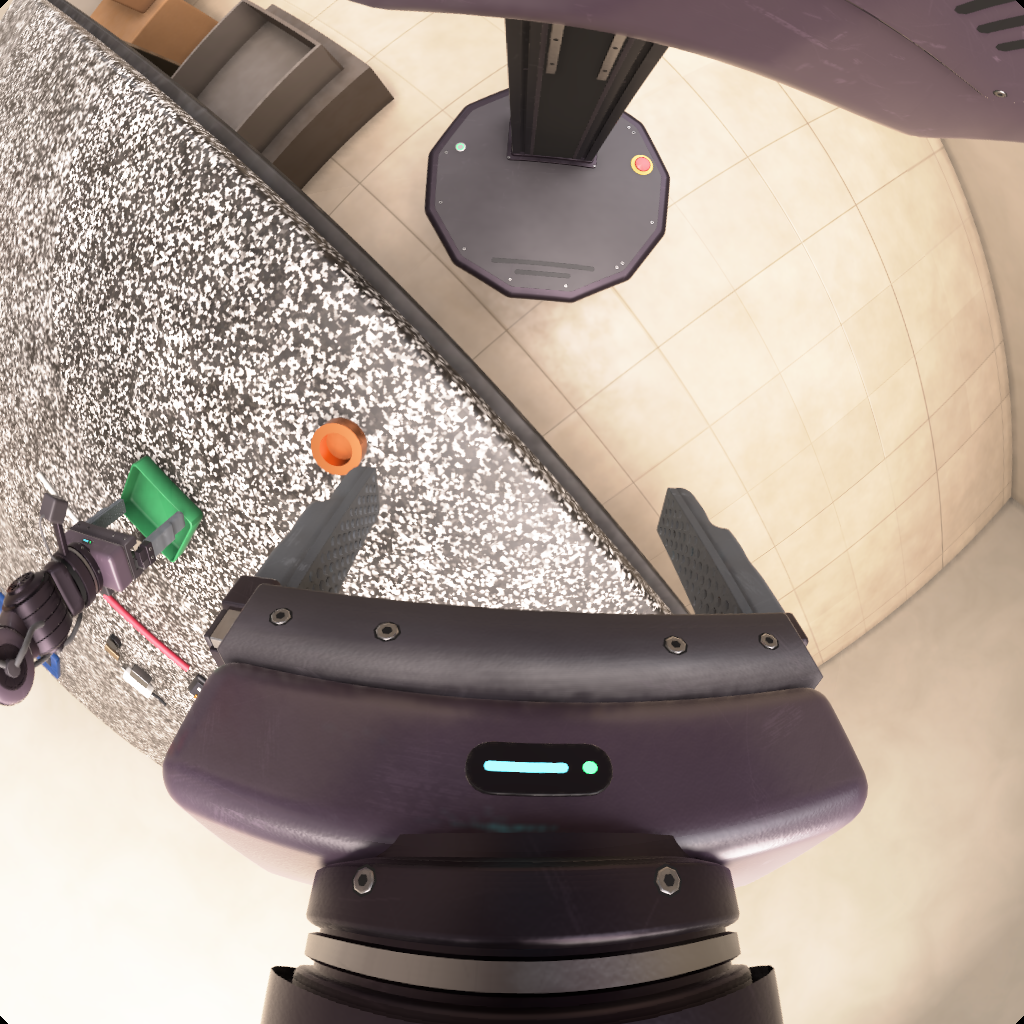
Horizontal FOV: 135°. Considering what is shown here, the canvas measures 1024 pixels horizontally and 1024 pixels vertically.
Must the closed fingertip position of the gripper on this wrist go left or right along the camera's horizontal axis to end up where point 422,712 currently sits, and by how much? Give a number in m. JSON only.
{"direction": "left", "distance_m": 0.016}

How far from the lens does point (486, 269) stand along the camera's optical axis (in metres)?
0.794

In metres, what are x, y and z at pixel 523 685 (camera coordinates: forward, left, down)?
(0.062, -0.002, 0.026)

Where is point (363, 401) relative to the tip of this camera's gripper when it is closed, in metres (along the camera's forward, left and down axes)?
(0.232, 0.148, -0.103)

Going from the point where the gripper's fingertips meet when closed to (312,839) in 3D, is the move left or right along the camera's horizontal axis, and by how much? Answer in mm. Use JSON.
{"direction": "left", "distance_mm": 28}

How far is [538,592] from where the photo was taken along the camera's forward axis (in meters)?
0.510

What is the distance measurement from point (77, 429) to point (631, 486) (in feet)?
4.507

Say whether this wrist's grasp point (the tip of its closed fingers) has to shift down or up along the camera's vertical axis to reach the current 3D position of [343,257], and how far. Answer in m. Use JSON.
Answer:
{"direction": "up", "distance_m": 0.248}

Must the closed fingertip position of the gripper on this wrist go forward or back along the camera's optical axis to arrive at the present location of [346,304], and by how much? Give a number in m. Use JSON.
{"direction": "forward", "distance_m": 0.184}

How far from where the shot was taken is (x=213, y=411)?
39.6 cm

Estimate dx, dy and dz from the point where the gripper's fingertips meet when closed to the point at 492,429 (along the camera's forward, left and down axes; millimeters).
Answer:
(249, 23, -75)

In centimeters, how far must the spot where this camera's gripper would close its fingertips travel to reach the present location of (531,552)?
32.2

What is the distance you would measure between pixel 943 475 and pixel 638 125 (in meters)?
1.910

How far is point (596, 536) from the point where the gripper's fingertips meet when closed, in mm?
327

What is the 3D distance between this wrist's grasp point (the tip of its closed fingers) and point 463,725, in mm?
115

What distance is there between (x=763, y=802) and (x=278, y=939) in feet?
6.613

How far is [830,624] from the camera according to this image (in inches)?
65.68

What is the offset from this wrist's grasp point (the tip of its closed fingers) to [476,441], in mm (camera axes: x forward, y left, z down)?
(253, 38, -64)

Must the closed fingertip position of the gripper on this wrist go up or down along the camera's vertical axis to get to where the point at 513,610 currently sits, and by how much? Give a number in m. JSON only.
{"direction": "down", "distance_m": 0.023}

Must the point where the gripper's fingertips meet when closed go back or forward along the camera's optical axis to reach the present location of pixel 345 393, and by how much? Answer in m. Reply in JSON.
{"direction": "forward", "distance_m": 0.228}
